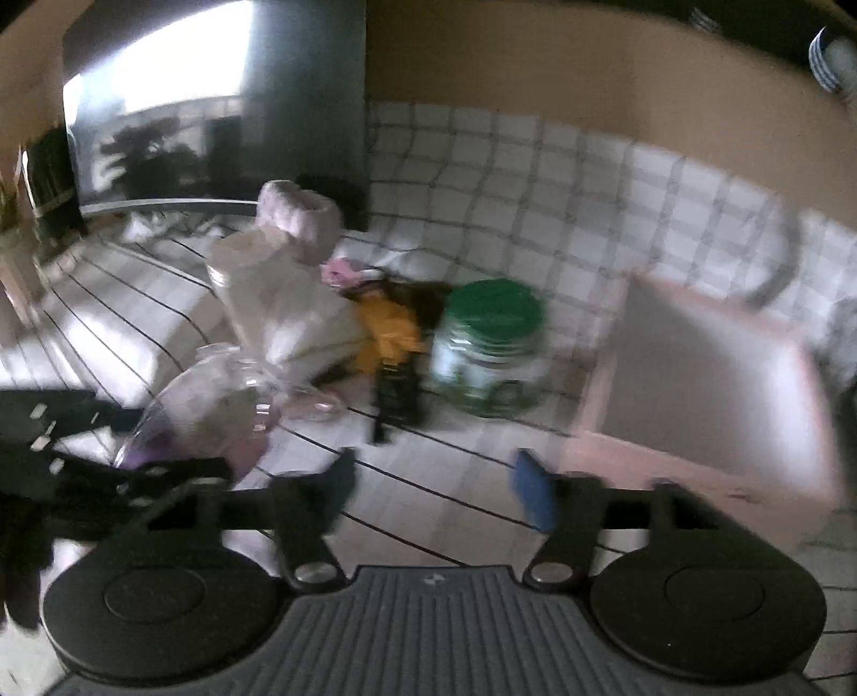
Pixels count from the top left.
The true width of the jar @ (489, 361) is 79 mm.
